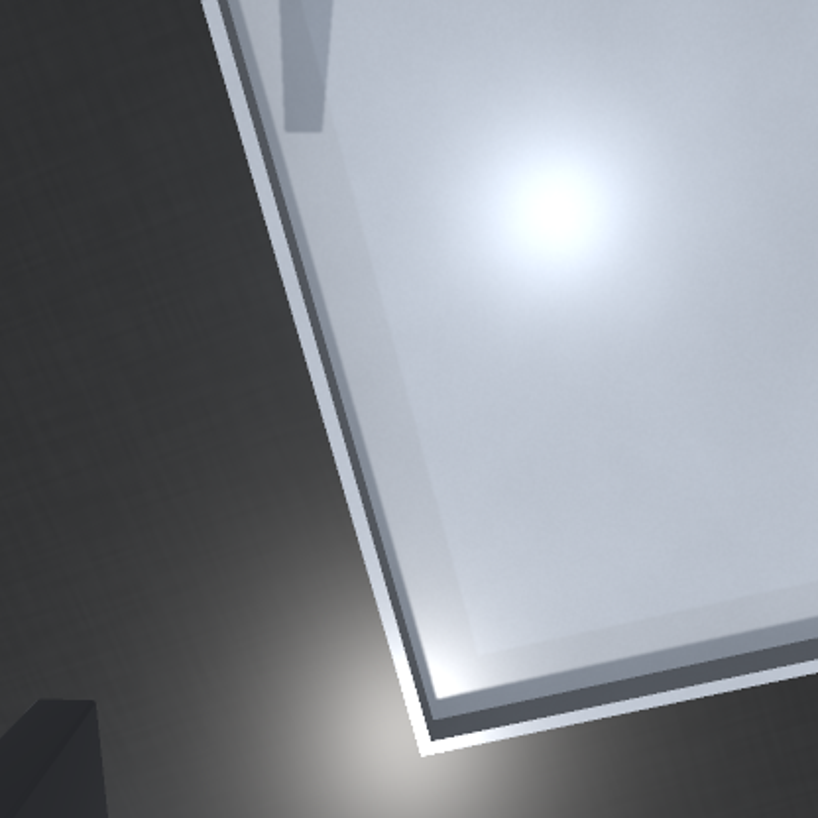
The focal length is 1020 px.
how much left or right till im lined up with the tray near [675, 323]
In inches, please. Right by 1.1 inches.
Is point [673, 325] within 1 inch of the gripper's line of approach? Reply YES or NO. NO.
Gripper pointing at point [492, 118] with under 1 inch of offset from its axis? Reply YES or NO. NO.
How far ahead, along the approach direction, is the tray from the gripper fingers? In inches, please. 4.1 inches.
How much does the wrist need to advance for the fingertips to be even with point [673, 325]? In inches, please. 4.1 inches.
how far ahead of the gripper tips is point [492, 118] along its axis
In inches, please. 4.1 inches.
